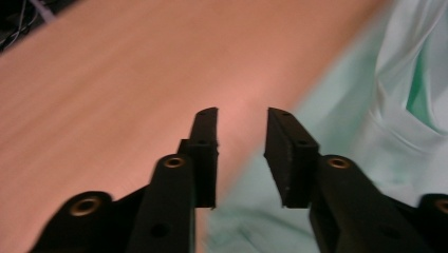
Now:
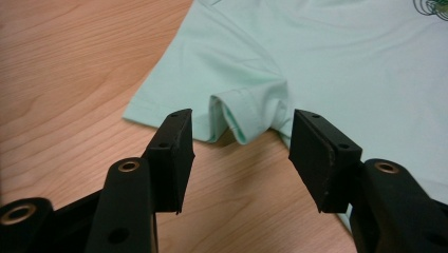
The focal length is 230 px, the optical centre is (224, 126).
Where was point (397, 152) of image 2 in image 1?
out of view
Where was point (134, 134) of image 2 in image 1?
out of view
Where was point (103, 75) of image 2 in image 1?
out of view
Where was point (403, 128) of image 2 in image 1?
out of view
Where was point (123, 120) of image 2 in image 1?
out of view
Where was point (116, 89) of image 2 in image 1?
out of view
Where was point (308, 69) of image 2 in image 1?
out of view
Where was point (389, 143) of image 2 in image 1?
out of view
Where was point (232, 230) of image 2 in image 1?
out of view
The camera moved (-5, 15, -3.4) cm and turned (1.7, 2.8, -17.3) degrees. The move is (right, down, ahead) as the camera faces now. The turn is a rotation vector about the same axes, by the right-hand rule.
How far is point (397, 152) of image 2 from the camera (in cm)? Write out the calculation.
In image 1: out of view, so can't triangulate
Estimated depth ≈ 15.0 cm
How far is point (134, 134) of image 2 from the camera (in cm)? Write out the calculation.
In image 1: out of view, so can't triangulate
Estimated depth ≈ 15.2 cm
